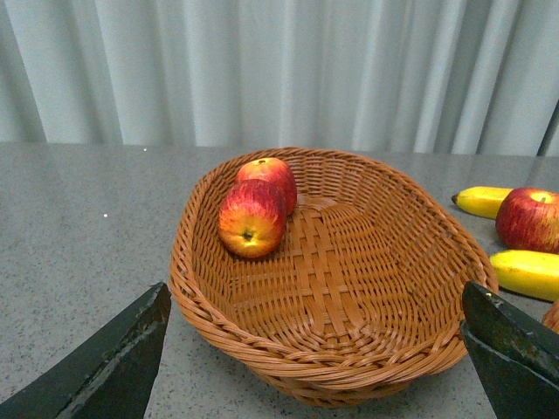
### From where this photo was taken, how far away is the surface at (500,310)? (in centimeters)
Close to 8.3 centimeters.

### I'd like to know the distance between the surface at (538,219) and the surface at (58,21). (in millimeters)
~746 millimeters

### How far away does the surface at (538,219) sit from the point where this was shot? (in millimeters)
About 348 millimeters.

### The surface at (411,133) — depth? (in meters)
Looks like 0.672 meters.

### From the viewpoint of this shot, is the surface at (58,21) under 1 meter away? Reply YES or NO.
YES

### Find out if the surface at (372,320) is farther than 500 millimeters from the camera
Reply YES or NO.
NO

